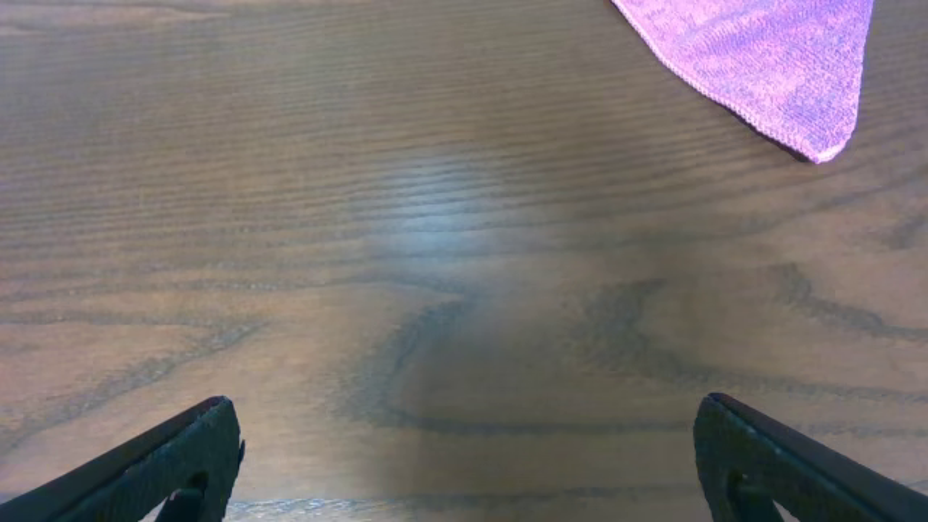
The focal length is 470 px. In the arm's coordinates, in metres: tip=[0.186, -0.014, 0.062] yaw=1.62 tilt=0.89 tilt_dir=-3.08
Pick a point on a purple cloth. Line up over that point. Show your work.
Purple cloth: pixel (764, 52)
Where the gripper would land: (463, 455)
Gap right in the image ≈ 0.151 m
Gap up in the image ≈ 0.186 m
Image right, in the arm's axes = (cos(yaw), sin(yaw)) = (cos(1.62), sin(1.62)) = (-0.049, 0.999)
Image up, in the arm's axes = (-sin(yaw), cos(yaw)) = (-0.999, -0.049)
Move = gap right * image right + gap up * image up = 0.151 * (-0.049, 0.999) + 0.186 * (-0.999, -0.049) = (-0.193, 0.142) m
Goal = tip + move = (0.186, -0.014) + (-0.193, 0.142) = (-0.007, 0.128) m
Distance to move = sqrt((-0.193)^2 + 0.142^2) = 0.240 m
Lined up to begin with (within 0.02 m)? 0.240 >= 0.02, so no
